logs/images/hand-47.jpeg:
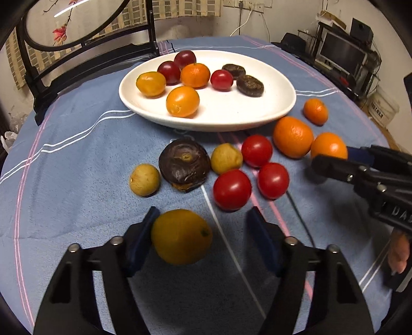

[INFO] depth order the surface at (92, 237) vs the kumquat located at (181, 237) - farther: surface at (92, 237)
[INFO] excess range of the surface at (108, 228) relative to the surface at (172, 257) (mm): 31
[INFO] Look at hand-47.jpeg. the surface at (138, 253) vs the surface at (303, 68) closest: surface at (138, 253)
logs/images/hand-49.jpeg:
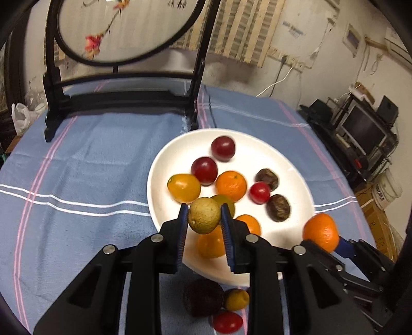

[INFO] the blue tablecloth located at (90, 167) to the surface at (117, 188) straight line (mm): 68
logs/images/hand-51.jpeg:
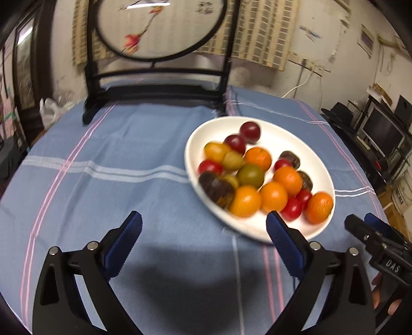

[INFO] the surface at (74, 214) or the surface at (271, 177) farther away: surface at (271, 177)
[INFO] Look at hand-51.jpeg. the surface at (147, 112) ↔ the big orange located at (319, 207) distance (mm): 381
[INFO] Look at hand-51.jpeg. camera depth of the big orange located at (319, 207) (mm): 154
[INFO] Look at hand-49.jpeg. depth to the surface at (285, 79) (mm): 920
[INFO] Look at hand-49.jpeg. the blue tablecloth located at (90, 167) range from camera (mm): 207
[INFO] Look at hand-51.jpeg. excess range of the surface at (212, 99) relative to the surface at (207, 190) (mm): 214
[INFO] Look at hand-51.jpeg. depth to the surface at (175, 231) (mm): 167
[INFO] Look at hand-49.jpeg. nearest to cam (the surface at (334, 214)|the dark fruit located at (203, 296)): dark fruit located at (203, 296)
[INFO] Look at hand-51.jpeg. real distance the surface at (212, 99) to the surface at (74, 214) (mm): 367
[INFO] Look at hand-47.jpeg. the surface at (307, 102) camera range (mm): 186
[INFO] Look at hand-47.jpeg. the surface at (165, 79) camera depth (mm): 191
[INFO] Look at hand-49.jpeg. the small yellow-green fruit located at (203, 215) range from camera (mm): 108
